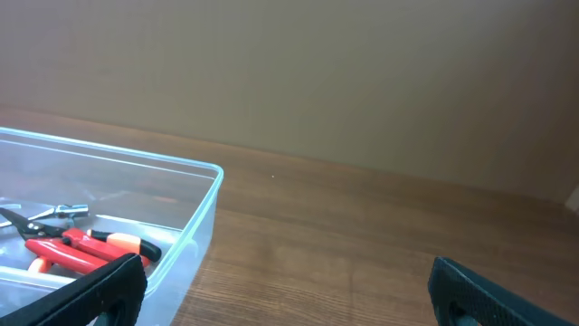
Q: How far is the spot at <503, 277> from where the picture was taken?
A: Approximately 38.6 centimetres.
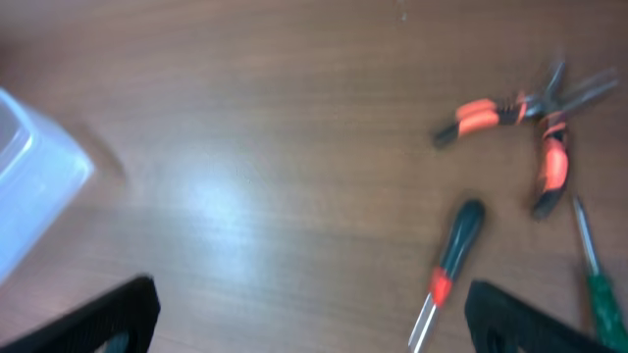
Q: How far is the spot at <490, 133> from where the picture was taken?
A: Approximately 31.7 centimetres.
